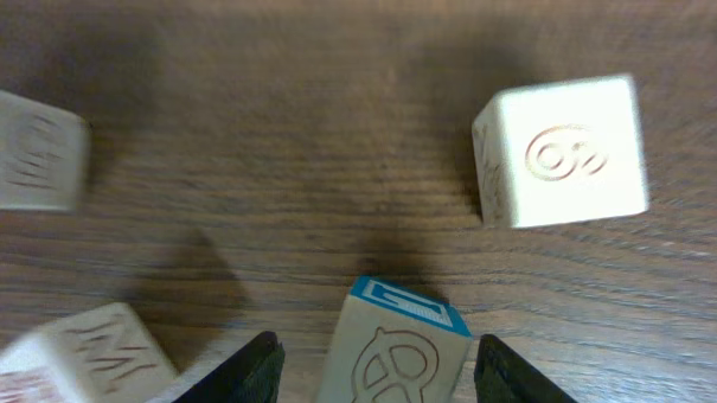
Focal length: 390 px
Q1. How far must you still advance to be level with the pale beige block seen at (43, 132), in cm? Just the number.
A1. 4.0

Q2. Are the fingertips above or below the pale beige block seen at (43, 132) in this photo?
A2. below

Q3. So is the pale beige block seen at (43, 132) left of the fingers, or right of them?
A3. left

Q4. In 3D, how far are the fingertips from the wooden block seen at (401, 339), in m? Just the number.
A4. 0.011

